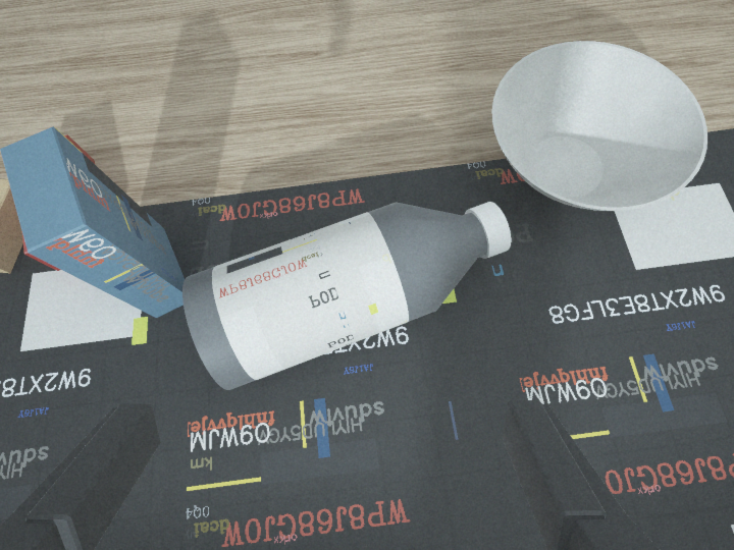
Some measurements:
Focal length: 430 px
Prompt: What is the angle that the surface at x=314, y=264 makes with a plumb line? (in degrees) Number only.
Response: 85

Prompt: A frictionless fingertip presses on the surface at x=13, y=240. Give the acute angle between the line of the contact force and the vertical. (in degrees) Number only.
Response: 90

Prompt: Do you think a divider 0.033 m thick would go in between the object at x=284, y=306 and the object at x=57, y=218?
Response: No

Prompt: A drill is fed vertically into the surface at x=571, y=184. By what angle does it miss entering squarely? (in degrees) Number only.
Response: 0

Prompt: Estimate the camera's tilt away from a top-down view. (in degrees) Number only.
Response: 20

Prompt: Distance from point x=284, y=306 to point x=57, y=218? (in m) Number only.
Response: 0.100

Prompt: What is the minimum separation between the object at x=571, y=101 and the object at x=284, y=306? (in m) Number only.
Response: 0.021

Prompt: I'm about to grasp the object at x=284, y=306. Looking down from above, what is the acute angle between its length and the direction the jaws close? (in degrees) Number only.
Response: 20

